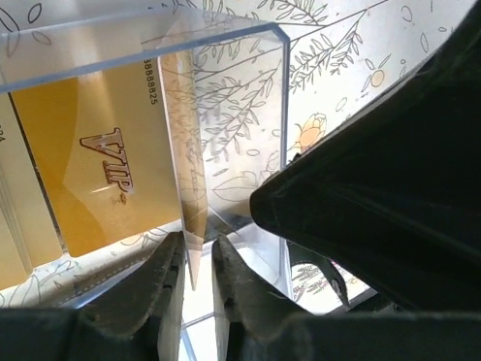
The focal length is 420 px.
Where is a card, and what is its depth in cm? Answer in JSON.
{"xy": [93, 116], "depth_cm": 14.8}
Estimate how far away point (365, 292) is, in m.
0.317
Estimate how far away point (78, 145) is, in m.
0.151
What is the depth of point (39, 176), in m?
0.150
